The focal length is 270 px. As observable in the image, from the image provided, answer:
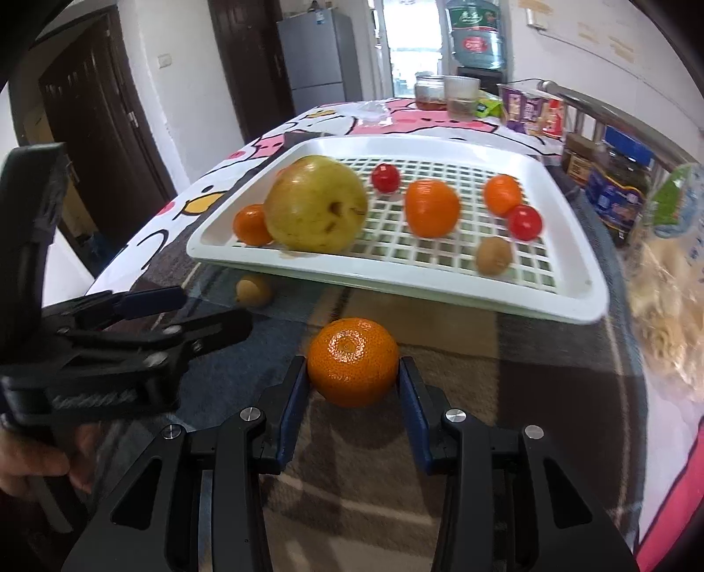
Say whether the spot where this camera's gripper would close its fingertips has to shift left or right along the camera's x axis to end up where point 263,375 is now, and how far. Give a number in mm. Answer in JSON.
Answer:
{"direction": "left", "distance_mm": 51}

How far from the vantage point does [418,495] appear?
0.314 feet

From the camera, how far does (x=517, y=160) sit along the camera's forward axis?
0.253 metres

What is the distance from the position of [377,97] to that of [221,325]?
10.136 feet

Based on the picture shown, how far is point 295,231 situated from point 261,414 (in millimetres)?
110

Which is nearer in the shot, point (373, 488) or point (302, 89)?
point (373, 488)

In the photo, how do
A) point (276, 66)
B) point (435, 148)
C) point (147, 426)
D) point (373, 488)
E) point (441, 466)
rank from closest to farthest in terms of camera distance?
point (441, 466)
point (373, 488)
point (147, 426)
point (435, 148)
point (276, 66)

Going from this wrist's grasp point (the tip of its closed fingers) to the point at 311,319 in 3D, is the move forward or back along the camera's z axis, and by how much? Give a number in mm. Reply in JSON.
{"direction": "forward", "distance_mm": 42}

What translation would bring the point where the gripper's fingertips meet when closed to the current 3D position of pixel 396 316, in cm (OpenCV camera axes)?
(2.8, -2.3, 3.6)

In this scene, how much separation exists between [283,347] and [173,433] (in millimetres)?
101

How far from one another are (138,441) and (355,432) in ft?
0.481

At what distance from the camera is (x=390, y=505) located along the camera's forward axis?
0.309 ft

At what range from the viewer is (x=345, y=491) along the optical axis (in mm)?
101

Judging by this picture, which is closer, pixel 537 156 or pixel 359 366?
pixel 359 366

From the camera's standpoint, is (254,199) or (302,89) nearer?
(254,199)

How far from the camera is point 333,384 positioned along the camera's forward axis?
102mm

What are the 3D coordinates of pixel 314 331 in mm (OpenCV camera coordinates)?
(-22, 23, 165)

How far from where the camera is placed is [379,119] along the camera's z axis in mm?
502

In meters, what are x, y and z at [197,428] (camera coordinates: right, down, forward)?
(-0.090, 0.080, 0.127)

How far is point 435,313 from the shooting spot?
0.533ft

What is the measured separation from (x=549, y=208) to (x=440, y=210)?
126 millimetres

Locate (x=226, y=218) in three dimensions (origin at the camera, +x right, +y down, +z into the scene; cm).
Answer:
(-11.6, -7.1, 22.9)

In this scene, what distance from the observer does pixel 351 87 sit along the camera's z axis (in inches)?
76.60

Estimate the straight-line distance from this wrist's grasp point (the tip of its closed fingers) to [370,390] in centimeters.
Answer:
2.8

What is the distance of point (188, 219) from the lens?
31.6 cm

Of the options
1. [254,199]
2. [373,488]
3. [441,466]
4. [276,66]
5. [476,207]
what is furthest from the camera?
[276,66]

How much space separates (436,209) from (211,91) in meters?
1.928
